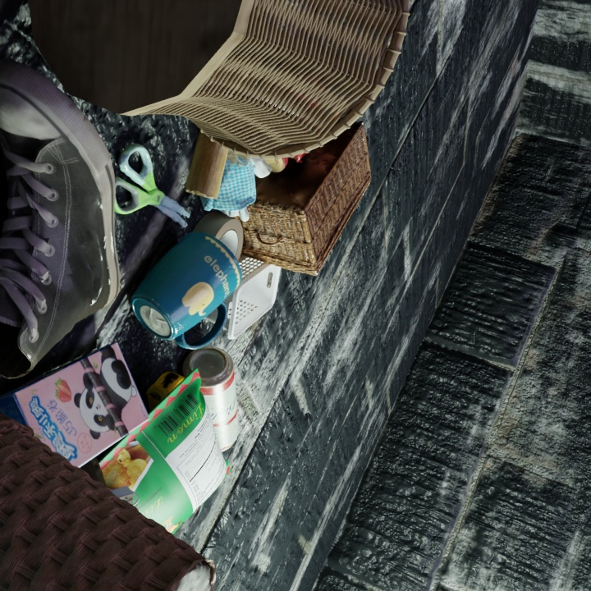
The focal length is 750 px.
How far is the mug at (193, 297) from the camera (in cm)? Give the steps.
Edges: (224, 244), (156, 336)
Physical size ≈ 12.4 cm
Apparent size = √((224 − 156)² + (336 − 244)²) = 114 px
Depth = focal length × physical size ÷ apparent size = 750 × 12.4 ÷ 114 = 81.6 cm
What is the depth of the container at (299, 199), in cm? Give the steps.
Edges: (363, 123), (280, 267)
Physical size ≈ 21.7 cm
Apparent size = √((363 − 280)² + (267 − 123)²) = 166 px
Depth = focal length × physical size ÷ apparent size = 750 × 21.7 ÷ 166 = 98.0 cm
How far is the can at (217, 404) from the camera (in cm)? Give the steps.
Edges: (190, 351), (235, 442)
Physical size ≈ 13.7 cm
Apparent size = √((235 − 190)² + (442 − 351)²) = 102 px
Depth = focal length × physical size ÷ apparent size = 750 × 13.7 ÷ 102 = 100.7 cm
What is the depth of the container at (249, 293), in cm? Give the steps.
Edges: (257, 259), (231, 340)
Physical size ≈ 11.3 cm
Apparent size = √((257 − 231)² + (340 − 259)²) = 85 px
Depth = focal length × physical size ÷ apparent size = 750 × 11.3 ÷ 85 = 99.7 cm
